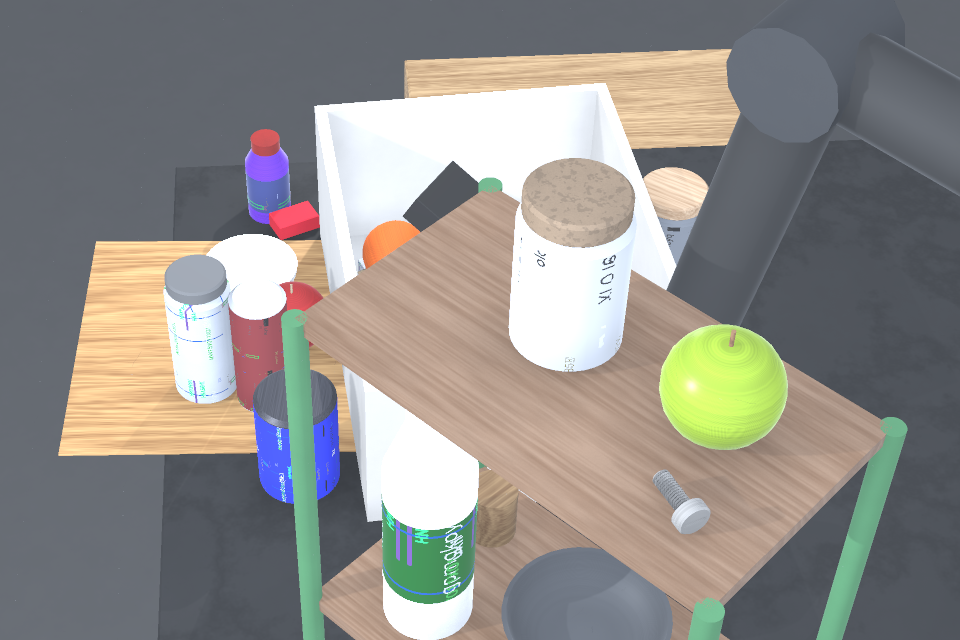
> Longest visible extent of the jar near x=572, y=264?
11.6 cm
> With the gripper opened to 10 cm, will the jar near x=572, y=264 fit between the fingers?
Yes
> How far back from the lens is the can near x=256, y=334?
152.2 cm
> what depth is the bottle near x=428, y=532 at
102.1 cm
> Range to the jar near x=572, y=264?
85.7 cm
